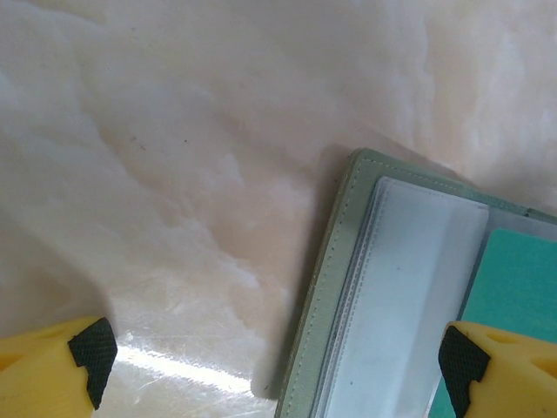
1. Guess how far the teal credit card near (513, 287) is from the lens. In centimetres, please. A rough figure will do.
15 cm
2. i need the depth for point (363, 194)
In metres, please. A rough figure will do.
0.12 m
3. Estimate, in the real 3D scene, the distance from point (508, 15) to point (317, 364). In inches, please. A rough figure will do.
6 in
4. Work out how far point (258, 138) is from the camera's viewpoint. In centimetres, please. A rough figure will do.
10 cm
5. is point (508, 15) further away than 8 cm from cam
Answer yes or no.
yes
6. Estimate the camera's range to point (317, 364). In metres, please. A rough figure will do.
0.13 m
